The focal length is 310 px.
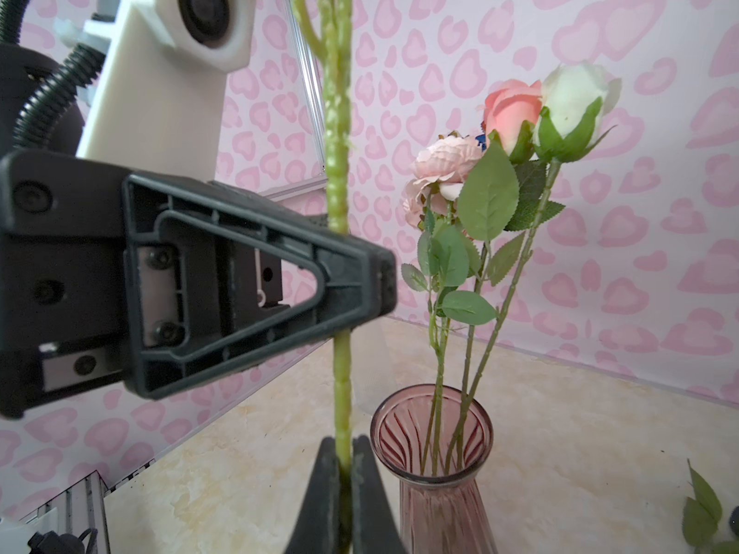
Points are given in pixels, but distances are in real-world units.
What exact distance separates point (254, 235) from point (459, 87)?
0.653 m

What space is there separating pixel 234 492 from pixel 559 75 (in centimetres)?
62.3

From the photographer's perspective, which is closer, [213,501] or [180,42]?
[180,42]

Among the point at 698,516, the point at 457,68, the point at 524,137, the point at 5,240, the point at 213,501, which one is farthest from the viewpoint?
the point at 457,68

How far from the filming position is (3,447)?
46.6cm

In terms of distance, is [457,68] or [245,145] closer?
[457,68]

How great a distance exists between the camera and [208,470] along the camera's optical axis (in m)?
0.521

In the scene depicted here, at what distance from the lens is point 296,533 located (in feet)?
0.197

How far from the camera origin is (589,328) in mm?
601

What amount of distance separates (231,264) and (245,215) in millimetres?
34

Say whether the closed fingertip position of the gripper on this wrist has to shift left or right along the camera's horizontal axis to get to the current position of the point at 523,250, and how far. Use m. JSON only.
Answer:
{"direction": "right", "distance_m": 0.132}

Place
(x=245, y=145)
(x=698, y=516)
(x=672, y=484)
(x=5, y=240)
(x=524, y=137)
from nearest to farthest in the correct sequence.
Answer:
(x=5, y=240), (x=524, y=137), (x=698, y=516), (x=672, y=484), (x=245, y=145)

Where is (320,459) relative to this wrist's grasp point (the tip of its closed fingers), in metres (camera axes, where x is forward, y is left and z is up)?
(-0.012, 0.003, 0.005)

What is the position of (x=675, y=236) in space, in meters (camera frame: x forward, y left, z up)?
(0.487, -0.436, 0.055)

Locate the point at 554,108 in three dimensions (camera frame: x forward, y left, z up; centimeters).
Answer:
(23.0, -12.8, 11.0)

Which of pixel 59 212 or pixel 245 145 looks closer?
pixel 59 212

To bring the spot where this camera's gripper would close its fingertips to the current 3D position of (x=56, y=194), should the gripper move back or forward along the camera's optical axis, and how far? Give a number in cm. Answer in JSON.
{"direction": "back", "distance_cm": 2.0}

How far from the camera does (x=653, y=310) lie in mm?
532

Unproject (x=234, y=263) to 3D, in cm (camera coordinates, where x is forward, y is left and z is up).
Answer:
(10.6, 4.8, 0.4)

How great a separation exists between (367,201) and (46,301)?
809 millimetres

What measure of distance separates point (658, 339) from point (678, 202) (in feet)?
0.672

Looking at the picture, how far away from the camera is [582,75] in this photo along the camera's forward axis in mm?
222

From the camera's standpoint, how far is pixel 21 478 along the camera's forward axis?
0.484 meters

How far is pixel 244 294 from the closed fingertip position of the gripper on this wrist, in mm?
60

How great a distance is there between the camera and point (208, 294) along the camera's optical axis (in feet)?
0.323

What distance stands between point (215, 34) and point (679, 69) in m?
0.579

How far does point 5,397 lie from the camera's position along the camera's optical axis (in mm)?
74
